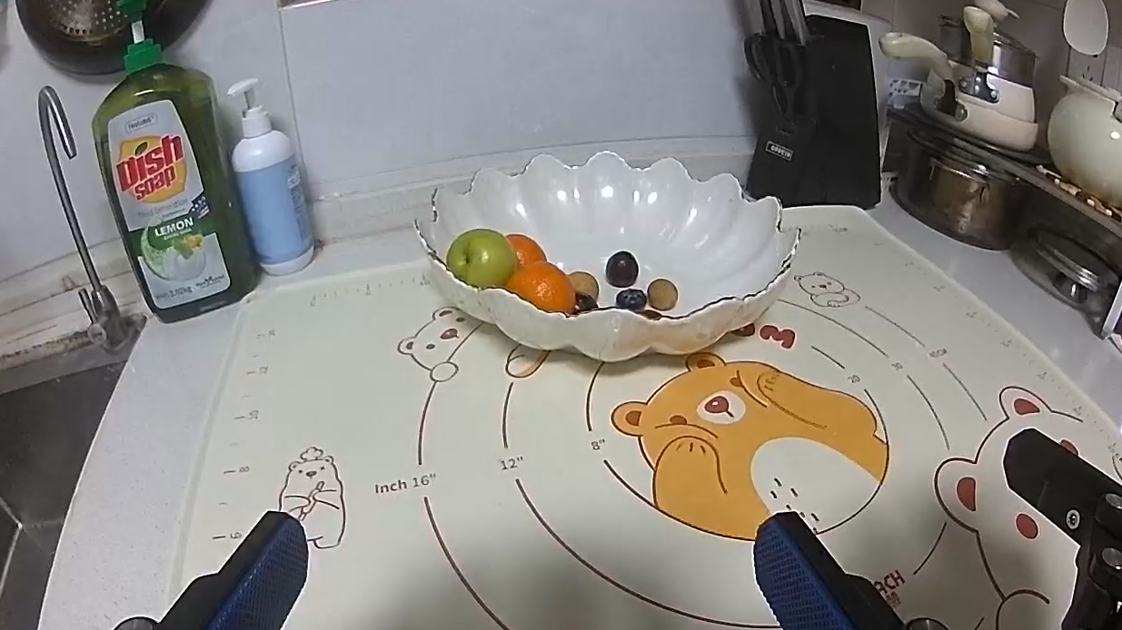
(1) To slide the green dish soap bottle seen at (155, 133) toward the green apple, which way should I push it, right or left, from the camera's view?
1) left
2) right
Solution: 2
(2) Trimming the image from the top edge downward, which of the green dish soap bottle seen at (155, 133) or the blueberry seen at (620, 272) stays visible longer?
1) the green dish soap bottle
2) the blueberry
Solution: 2
(3) If a detector's box slid from the green dish soap bottle seen at (155, 133) onto the green apple by mistake, did it slide left or right?
1) right
2) left
Solution: 1
